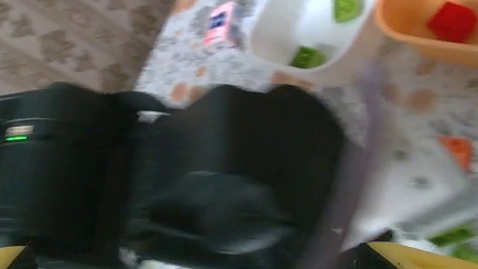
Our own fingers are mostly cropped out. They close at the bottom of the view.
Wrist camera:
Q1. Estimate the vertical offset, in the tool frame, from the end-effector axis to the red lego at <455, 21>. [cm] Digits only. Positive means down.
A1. 3.3

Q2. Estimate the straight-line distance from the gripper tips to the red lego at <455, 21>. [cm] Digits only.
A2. 42.2

